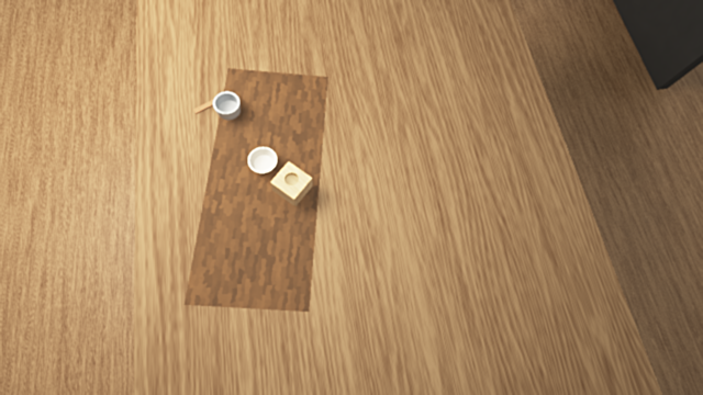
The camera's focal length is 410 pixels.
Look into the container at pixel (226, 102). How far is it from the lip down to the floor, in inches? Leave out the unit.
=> 1.2
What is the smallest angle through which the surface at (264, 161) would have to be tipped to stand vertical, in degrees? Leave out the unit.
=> 89
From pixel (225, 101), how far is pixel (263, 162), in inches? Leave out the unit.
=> 8.4
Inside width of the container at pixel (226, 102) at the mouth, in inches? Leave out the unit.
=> 2.3
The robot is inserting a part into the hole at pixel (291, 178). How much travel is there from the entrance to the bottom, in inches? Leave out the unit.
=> 0.6
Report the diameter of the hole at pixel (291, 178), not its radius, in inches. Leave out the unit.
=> 1.4
